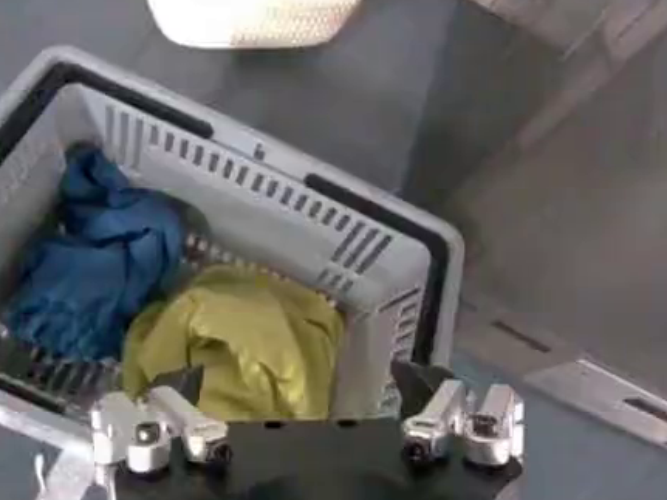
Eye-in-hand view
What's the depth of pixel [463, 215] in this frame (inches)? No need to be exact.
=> 24 in.
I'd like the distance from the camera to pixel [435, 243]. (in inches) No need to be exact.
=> 20 in.
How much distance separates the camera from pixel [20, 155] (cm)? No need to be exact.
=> 46 cm.
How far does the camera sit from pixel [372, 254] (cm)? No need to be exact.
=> 55 cm.
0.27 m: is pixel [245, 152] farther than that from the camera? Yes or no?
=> Yes.
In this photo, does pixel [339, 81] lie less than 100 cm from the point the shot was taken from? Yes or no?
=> Yes.
